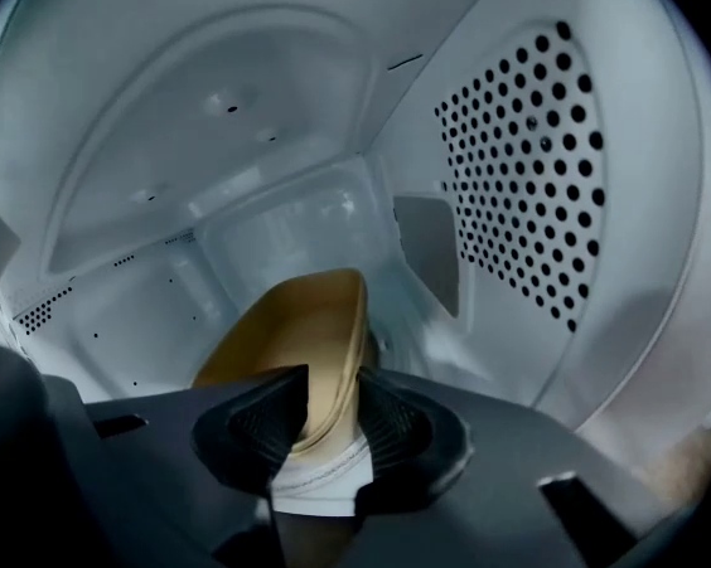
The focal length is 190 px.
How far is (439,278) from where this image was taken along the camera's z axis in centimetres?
12.6

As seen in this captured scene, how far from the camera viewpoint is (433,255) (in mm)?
125

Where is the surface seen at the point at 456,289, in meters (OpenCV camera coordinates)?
(0.058, 0.003, 0.103)

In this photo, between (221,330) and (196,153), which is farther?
(221,330)

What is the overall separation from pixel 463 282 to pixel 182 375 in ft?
0.995

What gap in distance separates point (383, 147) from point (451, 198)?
0.104m

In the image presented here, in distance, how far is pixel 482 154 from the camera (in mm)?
49

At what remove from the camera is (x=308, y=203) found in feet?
0.812

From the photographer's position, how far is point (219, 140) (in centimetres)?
9.2

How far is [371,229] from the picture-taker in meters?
0.266

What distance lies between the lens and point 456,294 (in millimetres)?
105

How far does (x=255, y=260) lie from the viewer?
27.5 cm

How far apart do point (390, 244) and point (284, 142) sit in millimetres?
172

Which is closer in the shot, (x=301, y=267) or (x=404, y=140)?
(x=404, y=140)

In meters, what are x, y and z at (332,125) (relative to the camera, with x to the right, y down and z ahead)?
(-0.016, -0.126, 0.123)

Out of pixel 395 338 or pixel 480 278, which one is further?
pixel 395 338

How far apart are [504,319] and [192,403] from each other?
4.80 inches

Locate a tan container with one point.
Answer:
[295,325]
